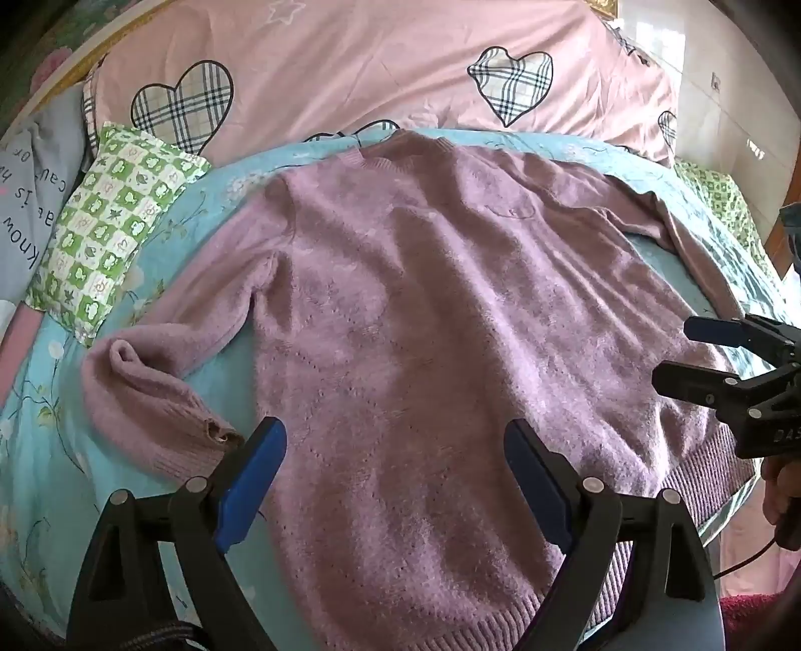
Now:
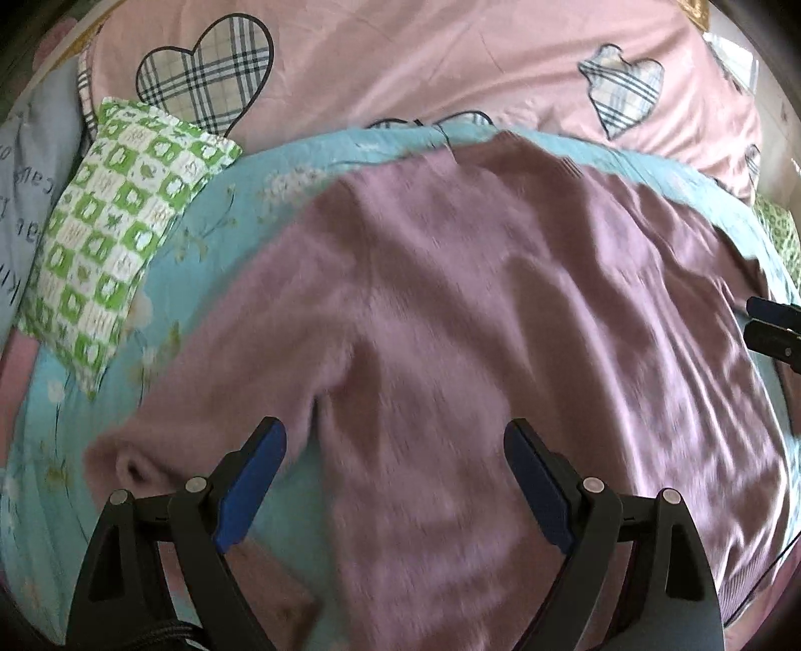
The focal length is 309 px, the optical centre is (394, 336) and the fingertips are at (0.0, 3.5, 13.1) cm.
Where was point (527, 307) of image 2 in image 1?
[403, 234]
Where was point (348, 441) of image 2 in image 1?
[271, 317]
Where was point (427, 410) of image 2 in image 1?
[325, 295]
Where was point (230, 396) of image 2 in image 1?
[197, 310]
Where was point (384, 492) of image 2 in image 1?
[293, 344]
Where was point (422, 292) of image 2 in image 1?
[328, 233]
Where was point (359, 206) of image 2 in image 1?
[290, 190]
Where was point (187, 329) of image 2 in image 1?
[169, 283]
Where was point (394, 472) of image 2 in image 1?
[301, 333]
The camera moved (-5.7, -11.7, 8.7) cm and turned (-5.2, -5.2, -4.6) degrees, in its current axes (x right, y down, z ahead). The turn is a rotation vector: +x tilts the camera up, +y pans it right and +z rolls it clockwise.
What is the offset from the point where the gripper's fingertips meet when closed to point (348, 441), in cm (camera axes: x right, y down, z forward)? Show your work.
In image 1: (271, 317)
Lens distortion: small
With the camera's turn undone = (271, 317) rotated by (5.2, 5.2, 4.6) degrees = (304, 281)
Shift in y = 281 - 441 = -160 px
Pixels from centre = 281 - 336 = -55 px
Depth = (focal length * move down - pixels from centre * move ahead) / shift = (309 * (-11.7) - (-55) * 8.7) / (-160) = (-3615.3 - (-478.5)) / (-160) = -3136.8 / (-160) = 19.6 cm
Right of the camera: about -3.1 cm
Down from the camera: about 7.0 cm
Offset = (right, down, depth) - fingertips = (-3.1, 7.0, 19.6) - (0.0, 3.5, 13.1) = (-3.1, 3.5, 6.5) cm
Between the fingers? no
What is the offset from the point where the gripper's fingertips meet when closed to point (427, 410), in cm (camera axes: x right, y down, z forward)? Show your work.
In image 1: (325, 295)
Lens distortion: small
With the camera's turn undone = (325, 295) rotated by (5.2, 5.2, 4.6) degrees = (358, 263)
Shift in y = 263 - 410 = -147 px
Pixels from centre = 263 - 336 = -73 px
Depth = (focal length * move down - pixels from centre * move ahead) / shift = (309 * (-11.7) - (-73) * 8.7) / (-147) = (-3615.3 - (-635.1)) / (-147) = -2980.2 / (-147) = 20.3 cm
Right of the camera = (x - centre x) * depth / focal length = (427 - 394) * 20.3 / 309 = 2.2 cm
Down from the camera = (y - centre y) * depth / focal length = (410 - 336) * 20.3 / 309 = 4.9 cm
Offset = (right, down, depth) - fingertips = (2.2, 4.9, 20.3) - (0.0, 3.5, 13.1) = (2.2, 1.4, 7.2) cm
Between the fingers? no
